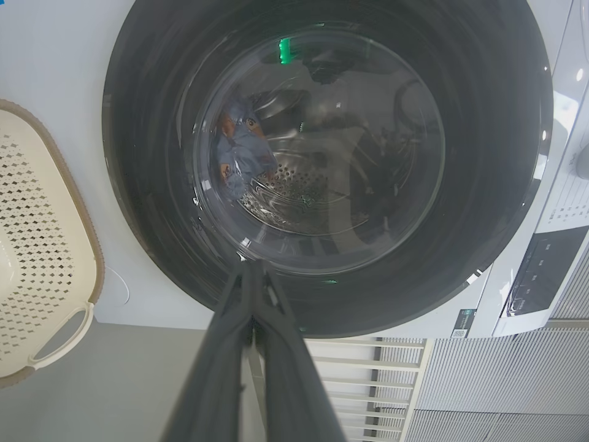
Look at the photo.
Is point (157, 96) more in the foreground than the door at (483, 245)? Return a boolean.
True
What's the extra depth of point (563, 177) beyond point (133, 24)? Measure in cm. Just the number.
8
Find how much deeper point (575, 184) is than point (547, 114) in this image. Measure in cm. Just the number.
7
What's the camera depth reading for point (107, 136)? Measure in cm. Just the number.
31
Tell me the distance from the viewpoint to point (435, 28). Measure in cm. Just the number.
26
How far are the door at (483, 245) and point (547, 114) from each other? Measure in cm. Just the number.
14
